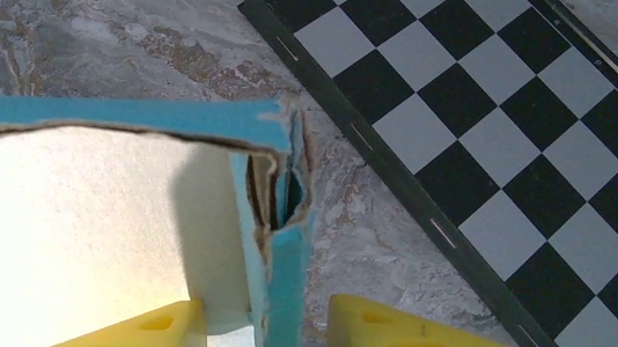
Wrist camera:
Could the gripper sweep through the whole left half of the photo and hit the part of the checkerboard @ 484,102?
No
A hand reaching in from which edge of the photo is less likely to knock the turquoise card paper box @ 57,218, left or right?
Right
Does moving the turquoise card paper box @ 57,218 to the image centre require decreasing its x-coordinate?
No
